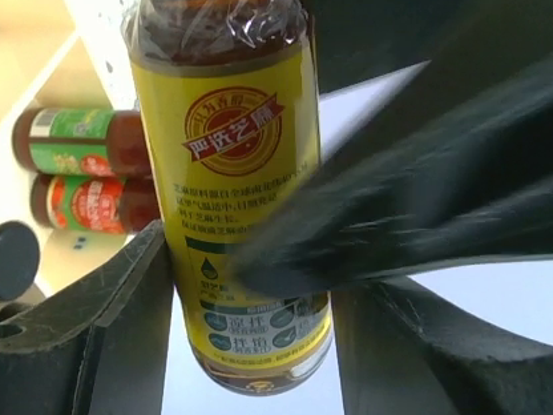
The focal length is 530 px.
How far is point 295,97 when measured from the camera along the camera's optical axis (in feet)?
0.321

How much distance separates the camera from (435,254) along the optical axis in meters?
0.094

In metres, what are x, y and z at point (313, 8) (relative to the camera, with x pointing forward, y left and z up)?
(0.134, -0.010, 0.052)

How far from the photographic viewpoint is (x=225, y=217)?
0.107 m

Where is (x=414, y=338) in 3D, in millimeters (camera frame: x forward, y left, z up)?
(72, -18, -17)

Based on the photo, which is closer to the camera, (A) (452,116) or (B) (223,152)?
(A) (452,116)

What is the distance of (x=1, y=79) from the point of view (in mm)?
327

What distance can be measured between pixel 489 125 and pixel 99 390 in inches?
2.63

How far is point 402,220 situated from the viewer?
88mm

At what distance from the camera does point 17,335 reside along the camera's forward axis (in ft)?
0.233

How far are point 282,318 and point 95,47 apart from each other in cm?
45.5

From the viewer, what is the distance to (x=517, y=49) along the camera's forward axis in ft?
0.212

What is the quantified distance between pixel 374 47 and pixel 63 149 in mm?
305

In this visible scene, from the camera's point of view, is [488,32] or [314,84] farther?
[314,84]

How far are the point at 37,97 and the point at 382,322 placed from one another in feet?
1.326

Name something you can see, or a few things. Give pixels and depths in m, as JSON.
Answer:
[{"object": "yellow label", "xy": [226, 178], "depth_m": 0.101}]

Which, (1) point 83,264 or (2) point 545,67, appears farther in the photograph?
(1) point 83,264

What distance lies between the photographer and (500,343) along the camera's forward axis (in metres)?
0.069
